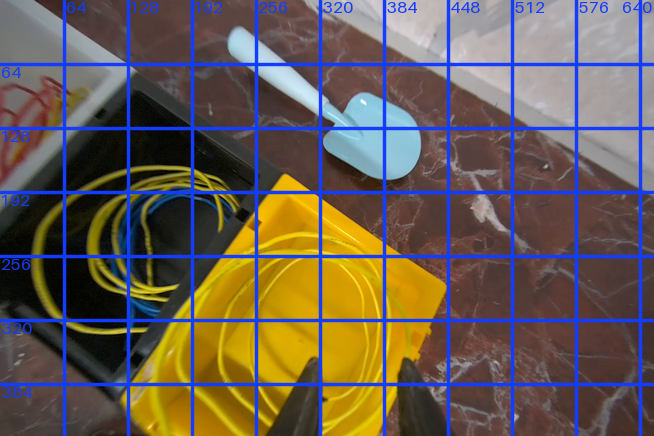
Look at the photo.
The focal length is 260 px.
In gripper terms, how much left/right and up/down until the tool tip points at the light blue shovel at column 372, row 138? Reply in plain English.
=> You point straight at the light blue shovel at column 372, row 138 after moving 1.8 centimeters right and 4.4 centimeters up.
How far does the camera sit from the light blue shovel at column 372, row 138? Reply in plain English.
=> Looking through the camera, the light blue shovel at column 372, row 138 is about 24.6 centimeters away.
